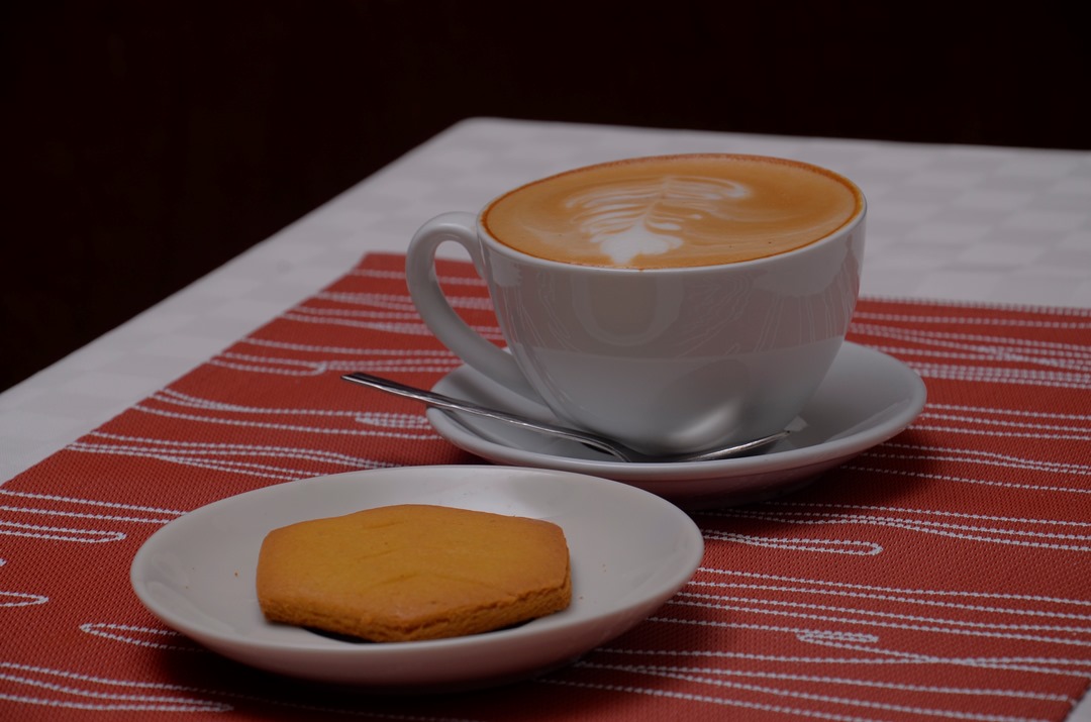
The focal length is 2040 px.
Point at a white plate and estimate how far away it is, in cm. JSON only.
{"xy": [589, 518], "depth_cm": 56.3}
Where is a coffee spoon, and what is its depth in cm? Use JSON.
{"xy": [555, 429], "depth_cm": 64.0}
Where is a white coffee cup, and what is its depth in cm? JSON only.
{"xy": [662, 312], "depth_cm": 59.7}
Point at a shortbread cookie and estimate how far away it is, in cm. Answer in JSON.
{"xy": [412, 572], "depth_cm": 50.7}
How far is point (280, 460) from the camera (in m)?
0.668
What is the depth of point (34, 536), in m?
0.604
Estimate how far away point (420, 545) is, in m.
0.520
